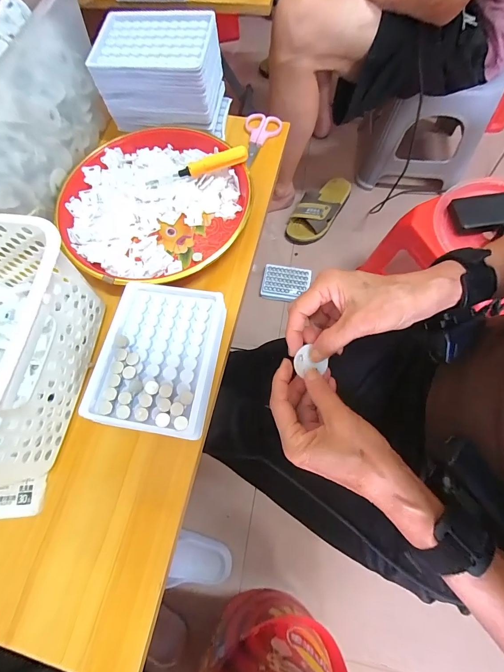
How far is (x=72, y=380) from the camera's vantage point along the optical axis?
284 millimetres

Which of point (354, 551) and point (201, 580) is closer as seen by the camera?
point (354, 551)

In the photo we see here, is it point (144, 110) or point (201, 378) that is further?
point (144, 110)

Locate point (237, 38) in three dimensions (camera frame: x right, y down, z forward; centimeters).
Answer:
(-5.6, -117.9, 119.2)

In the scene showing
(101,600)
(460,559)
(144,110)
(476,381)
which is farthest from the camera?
(144,110)

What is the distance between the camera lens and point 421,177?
926mm

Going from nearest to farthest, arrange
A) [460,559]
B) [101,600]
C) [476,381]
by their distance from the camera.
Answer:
1. [460,559]
2. [101,600]
3. [476,381]

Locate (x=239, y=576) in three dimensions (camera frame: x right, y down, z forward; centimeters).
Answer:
(-2.7, 50.0, 66.5)

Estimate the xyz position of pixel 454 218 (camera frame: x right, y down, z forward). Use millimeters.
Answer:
(403, -236, 610)

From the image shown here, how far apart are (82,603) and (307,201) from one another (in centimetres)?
95.3

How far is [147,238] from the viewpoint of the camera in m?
0.354

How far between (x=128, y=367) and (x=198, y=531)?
567 millimetres

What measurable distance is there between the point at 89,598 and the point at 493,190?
2.849ft

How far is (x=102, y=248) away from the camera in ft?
1.129

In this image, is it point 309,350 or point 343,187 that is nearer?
point 309,350

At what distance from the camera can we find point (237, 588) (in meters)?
0.660

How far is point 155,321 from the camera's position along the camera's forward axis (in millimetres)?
294

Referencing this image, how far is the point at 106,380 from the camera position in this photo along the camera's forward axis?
0.268 meters

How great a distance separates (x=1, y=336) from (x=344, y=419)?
33.2 cm

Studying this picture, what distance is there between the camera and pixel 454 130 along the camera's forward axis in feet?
3.364

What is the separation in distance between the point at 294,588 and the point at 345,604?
11.1 centimetres

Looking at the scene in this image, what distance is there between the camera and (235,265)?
356mm

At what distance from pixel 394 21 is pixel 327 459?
743mm
